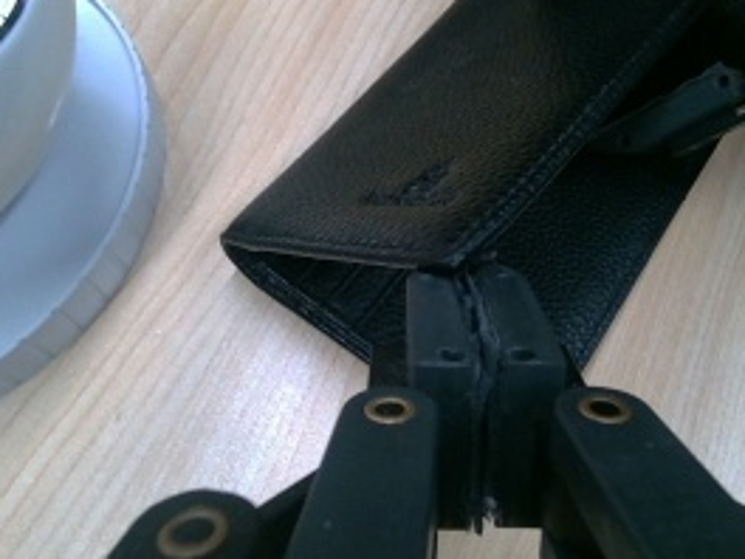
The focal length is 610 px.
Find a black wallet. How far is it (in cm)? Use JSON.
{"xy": [452, 176], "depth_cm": 14.1}
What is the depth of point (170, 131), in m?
0.195
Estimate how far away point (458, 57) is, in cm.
18.4
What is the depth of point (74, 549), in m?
0.146
